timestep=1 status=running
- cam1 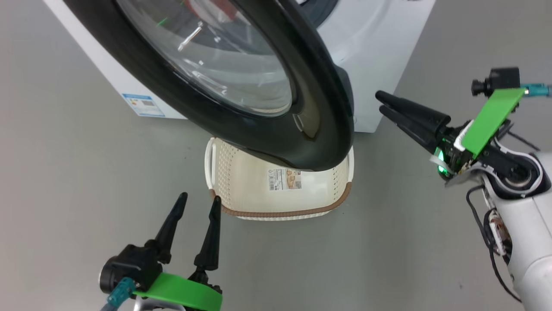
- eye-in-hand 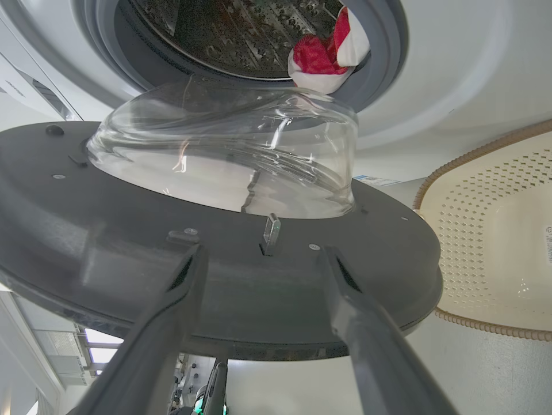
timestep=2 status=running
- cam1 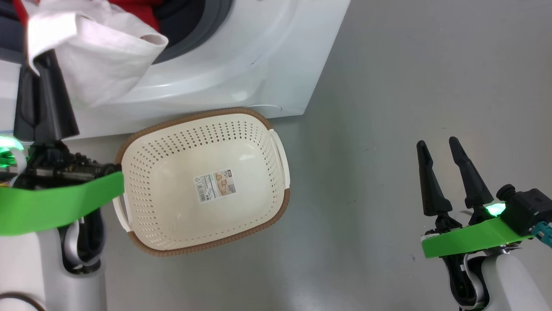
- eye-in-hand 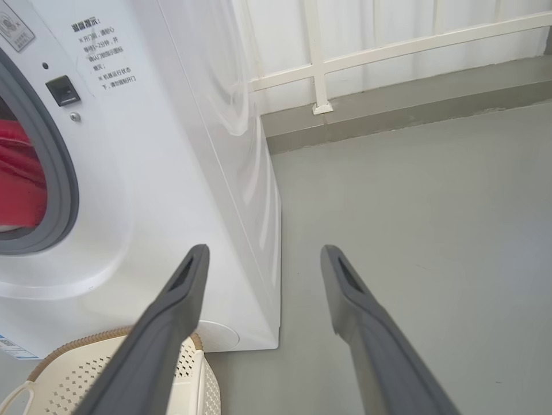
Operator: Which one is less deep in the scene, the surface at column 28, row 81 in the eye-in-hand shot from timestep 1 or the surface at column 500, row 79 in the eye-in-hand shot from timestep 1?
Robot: The surface at column 500, row 79 in the eye-in-hand shot from timestep 1.
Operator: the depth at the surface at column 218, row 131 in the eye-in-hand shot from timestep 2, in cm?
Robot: About 33 centimetres.
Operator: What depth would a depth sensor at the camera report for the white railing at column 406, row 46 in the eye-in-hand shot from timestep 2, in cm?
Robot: About 107 centimetres.
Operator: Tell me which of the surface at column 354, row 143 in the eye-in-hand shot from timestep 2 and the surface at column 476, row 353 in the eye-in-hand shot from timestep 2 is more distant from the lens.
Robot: The surface at column 354, row 143 in the eye-in-hand shot from timestep 2.
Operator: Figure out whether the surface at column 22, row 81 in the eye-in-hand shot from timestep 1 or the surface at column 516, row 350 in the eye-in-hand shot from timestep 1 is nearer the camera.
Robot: The surface at column 22, row 81 in the eye-in-hand shot from timestep 1.
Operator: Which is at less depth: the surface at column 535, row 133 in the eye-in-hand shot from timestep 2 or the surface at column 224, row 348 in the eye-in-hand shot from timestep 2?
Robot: The surface at column 224, row 348 in the eye-in-hand shot from timestep 2.
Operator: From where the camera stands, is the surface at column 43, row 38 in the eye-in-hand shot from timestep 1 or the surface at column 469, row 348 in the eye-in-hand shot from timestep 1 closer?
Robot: The surface at column 43, row 38 in the eye-in-hand shot from timestep 1.
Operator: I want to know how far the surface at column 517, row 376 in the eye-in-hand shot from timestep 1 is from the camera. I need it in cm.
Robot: About 46 centimetres.
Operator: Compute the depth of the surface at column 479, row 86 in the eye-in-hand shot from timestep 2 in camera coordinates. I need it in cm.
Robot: About 103 centimetres.
